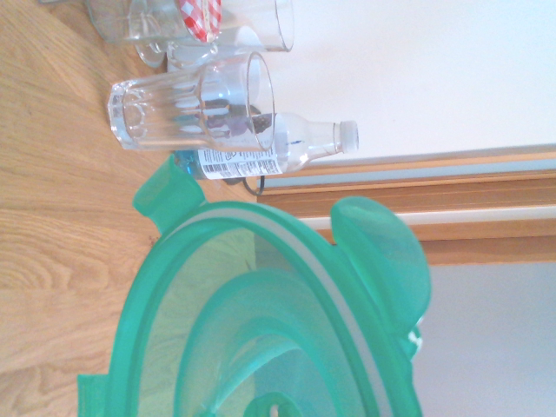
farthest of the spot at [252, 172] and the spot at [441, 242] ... the spot at [441, 242]
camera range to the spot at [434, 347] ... 1957mm
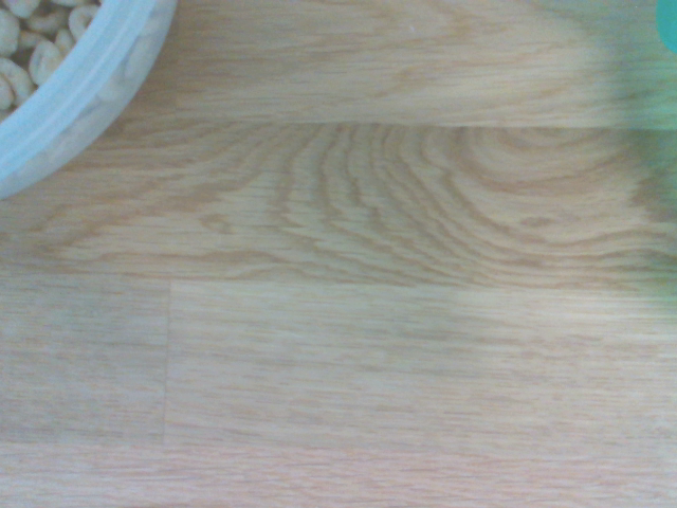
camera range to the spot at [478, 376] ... 200mm
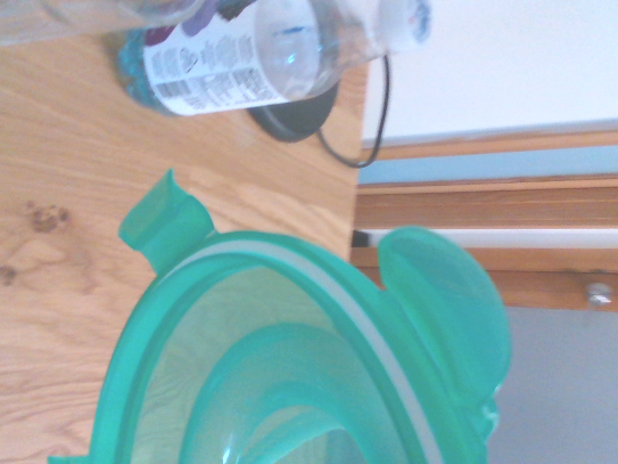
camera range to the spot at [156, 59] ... 435mm
